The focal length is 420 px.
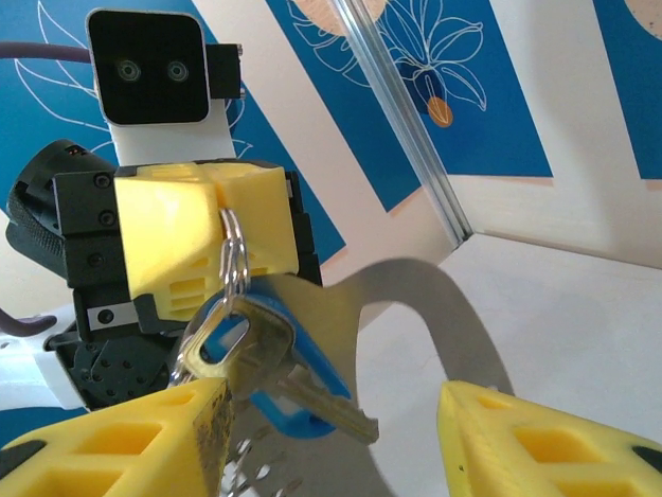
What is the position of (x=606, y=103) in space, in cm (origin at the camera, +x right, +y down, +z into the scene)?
(32.4, -17.1, 48.7)

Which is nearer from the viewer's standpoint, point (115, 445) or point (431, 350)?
point (115, 445)

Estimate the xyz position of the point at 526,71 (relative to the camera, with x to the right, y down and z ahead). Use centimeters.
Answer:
(25.9, -23.3, 54.7)

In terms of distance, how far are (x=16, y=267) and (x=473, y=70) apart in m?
0.748

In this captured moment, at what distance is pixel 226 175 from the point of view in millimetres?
115

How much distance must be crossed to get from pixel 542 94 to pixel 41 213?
576mm

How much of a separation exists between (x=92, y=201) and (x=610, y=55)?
0.528 meters

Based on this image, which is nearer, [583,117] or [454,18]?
[583,117]

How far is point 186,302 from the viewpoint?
12.0 cm

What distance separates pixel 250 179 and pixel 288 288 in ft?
0.107

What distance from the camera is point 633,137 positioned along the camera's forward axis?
0.485 m

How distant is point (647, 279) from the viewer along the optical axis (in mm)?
543

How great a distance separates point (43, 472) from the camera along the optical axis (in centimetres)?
5.7

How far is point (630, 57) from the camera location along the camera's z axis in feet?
1.429

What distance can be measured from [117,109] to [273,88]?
60.4 centimetres

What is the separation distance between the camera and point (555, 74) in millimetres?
517

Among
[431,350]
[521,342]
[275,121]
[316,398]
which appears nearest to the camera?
[316,398]

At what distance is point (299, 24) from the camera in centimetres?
72.0

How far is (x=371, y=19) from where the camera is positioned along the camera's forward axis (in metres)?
0.734

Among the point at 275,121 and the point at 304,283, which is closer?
the point at 304,283

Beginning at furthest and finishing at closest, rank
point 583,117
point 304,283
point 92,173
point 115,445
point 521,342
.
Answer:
point 521,342 > point 583,117 > point 92,173 > point 304,283 > point 115,445

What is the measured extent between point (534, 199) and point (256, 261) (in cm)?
68.1

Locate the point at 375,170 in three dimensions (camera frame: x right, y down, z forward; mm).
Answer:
(88, -155, 824)
